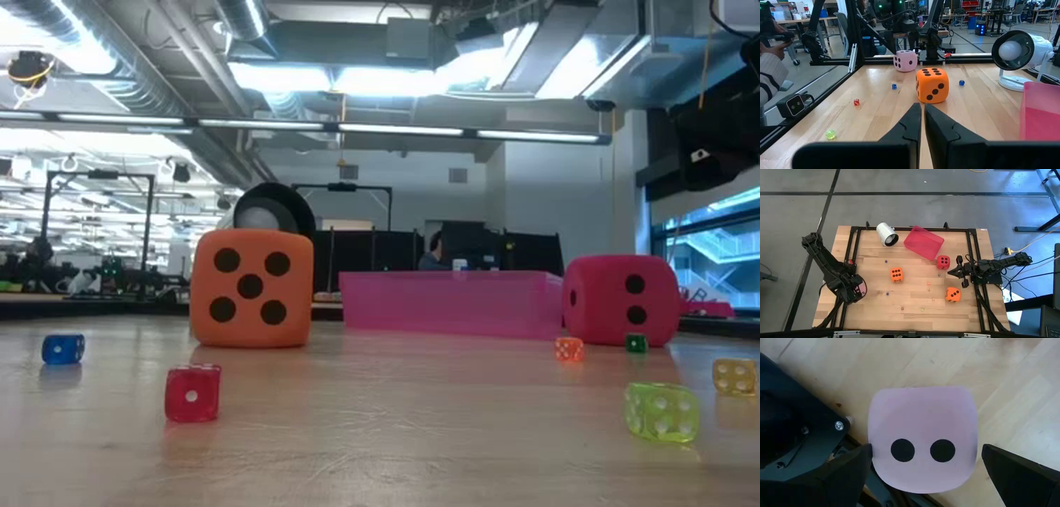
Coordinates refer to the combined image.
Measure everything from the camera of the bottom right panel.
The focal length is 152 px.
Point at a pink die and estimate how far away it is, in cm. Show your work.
Location: (923, 437)
Edge pixels: (869, 442), (977, 438)
Apparent size = sqrt((977 - 869)^2 + (442 - 438)^2) = 108 px
Physical size: about 8.0 cm
Depth = focal length * physical size / apparent size = 152 * 8.0 / 108 = 11.3 cm
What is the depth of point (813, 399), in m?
0.165
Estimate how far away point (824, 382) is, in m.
0.180
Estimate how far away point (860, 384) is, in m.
0.182
